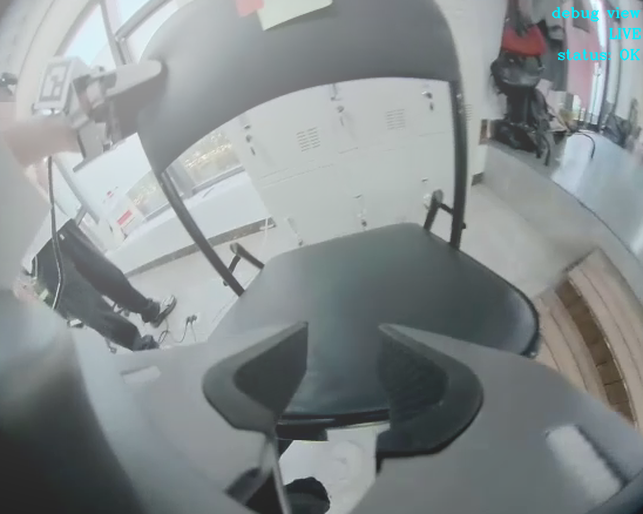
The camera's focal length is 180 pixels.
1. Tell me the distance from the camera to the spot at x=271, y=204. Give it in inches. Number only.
25.3
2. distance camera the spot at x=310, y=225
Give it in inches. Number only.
28.7
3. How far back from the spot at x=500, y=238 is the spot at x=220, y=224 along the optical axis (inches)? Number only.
21.2
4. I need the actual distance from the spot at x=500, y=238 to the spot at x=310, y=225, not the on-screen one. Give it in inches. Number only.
38.4
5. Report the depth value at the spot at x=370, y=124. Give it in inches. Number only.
17.9
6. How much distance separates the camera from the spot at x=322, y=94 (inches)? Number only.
15.3
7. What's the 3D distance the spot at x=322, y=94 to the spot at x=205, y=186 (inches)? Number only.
51.3
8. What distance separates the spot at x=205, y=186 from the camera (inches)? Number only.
50.0
